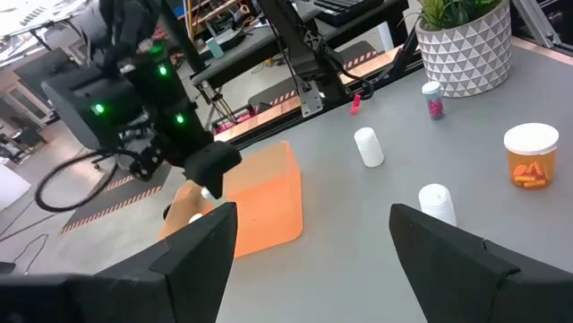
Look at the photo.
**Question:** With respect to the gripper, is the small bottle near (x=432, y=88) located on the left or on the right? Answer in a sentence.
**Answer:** The side of the gripper that the small bottle near (x=432, y=88) is on is the right.

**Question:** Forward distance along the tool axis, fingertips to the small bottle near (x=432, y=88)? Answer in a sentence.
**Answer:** The approach depth from the fingertips to the small bottle near (x=432, y=88) is about 372 mm.

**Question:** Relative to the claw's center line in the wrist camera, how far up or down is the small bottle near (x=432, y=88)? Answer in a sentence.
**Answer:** The end-effector-frame vertical offset from the gripper line to the small bottle near (x=432, y=88) comes out to 13 mm up.

